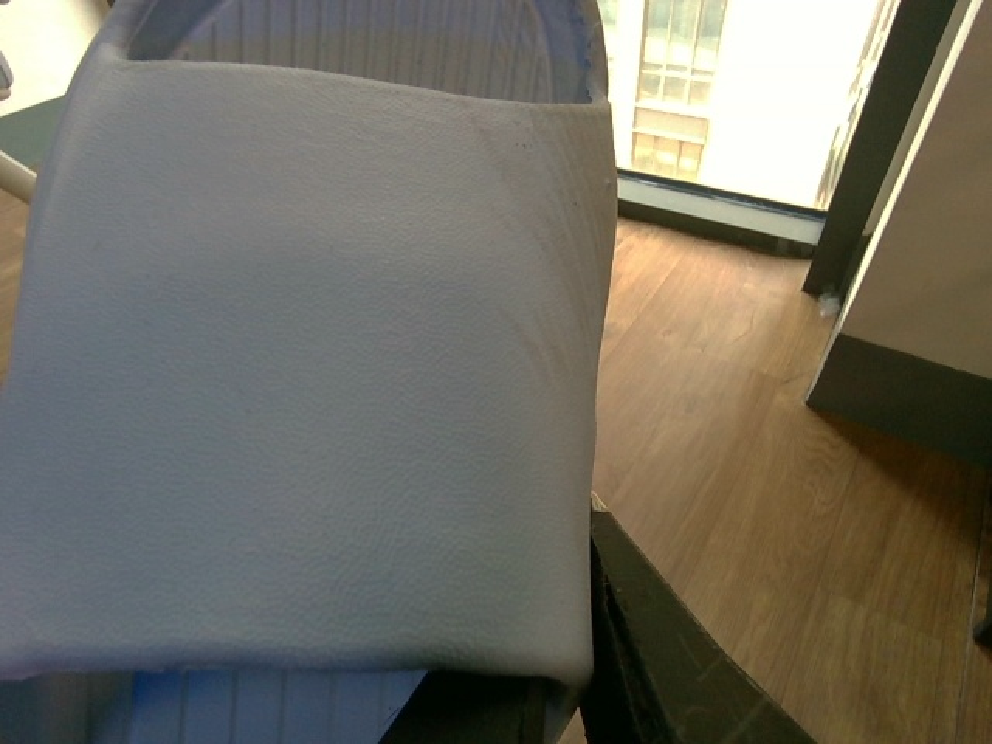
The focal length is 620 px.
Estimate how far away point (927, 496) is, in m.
0.644
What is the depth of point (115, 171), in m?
0.072
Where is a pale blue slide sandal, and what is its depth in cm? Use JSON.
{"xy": [312, 357], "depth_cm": 6.5}
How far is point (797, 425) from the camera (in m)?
0.717
